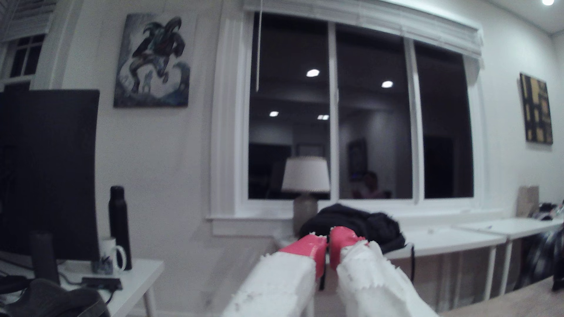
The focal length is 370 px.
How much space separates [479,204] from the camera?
69.06 inches

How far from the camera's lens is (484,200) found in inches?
69.08
